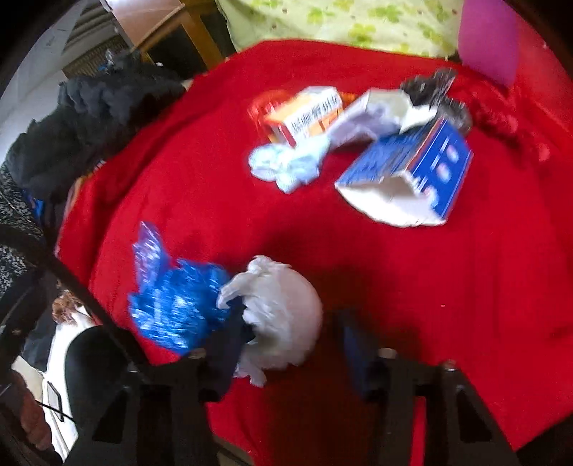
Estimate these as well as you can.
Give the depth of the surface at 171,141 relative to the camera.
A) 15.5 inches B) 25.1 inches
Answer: A) 15.5 inches
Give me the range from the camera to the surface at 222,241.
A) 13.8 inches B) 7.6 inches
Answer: B) 7.6 inches
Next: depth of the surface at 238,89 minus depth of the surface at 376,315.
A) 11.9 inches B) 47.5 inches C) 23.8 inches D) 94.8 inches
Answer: A) 11.9 inches
